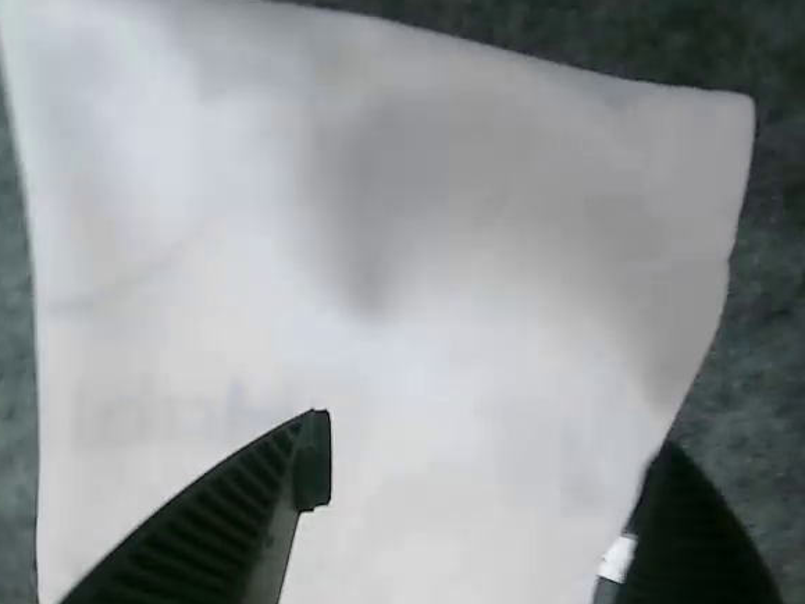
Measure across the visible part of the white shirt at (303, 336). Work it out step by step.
Real size: about 17.3 cm
Edge pixels: (34, 294), (684, 397)
Size in the image = sqrt((684 - 34)^2 + (397 - 294)^2) = 658 px
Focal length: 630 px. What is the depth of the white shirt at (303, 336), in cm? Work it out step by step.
Distance = focal length * real size / size in the image = 630 * 17.3 / 658 = 16.6 cm
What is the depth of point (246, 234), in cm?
15.8
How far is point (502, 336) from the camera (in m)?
0.16
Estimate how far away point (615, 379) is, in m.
0.16
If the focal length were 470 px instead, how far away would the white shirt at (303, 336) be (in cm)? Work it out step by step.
Distance = focal length * real size / size in the image = 470 * 17.3 / 658 = 12.4 cm
